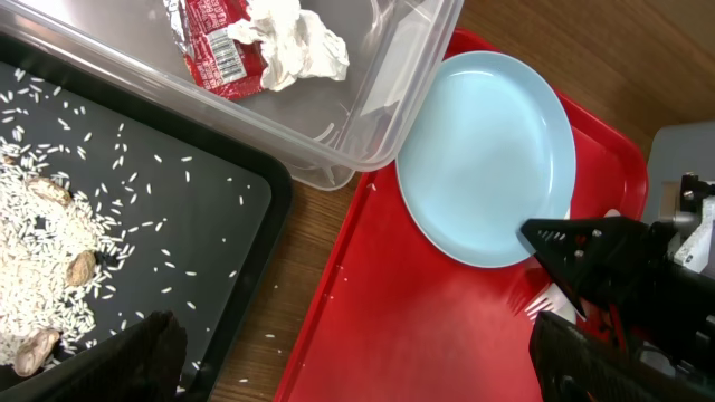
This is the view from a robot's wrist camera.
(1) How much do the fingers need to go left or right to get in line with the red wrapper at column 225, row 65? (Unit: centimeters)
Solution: My estimate is 9.0 cm to the left.
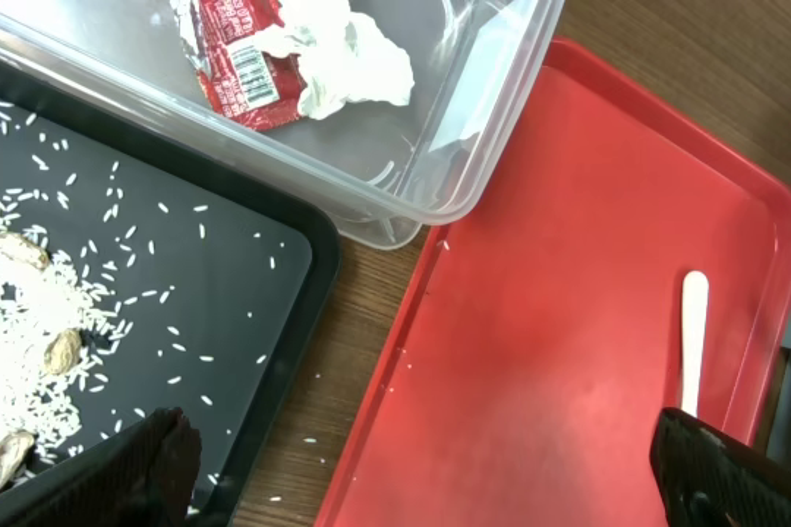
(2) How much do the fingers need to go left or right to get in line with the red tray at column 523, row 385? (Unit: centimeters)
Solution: My estimate is 6.4 cm to the right.
